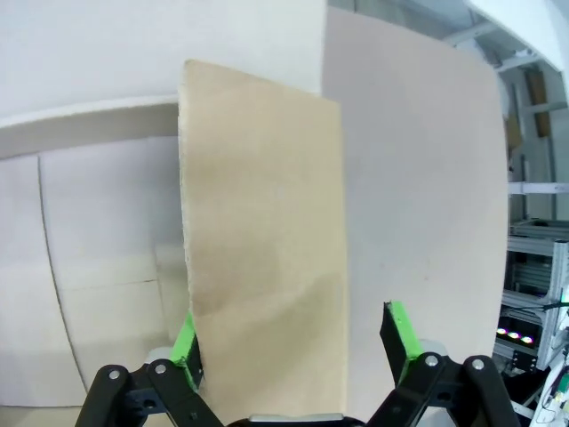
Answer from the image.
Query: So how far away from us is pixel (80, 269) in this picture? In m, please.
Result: About 0.237 m
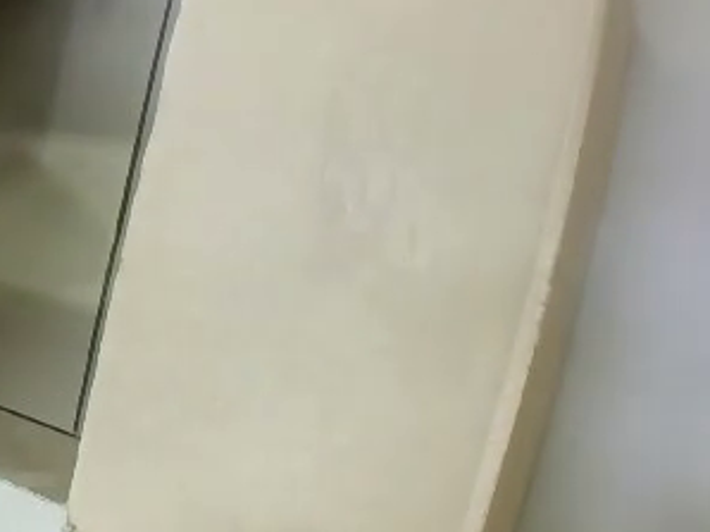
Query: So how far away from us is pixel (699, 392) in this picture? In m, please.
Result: About 0.320 m
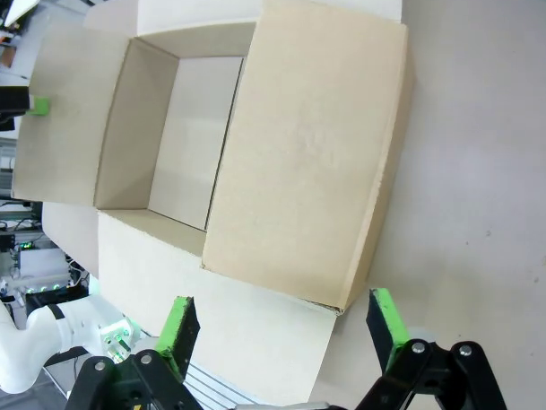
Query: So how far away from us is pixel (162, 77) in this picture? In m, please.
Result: About 0.443 m
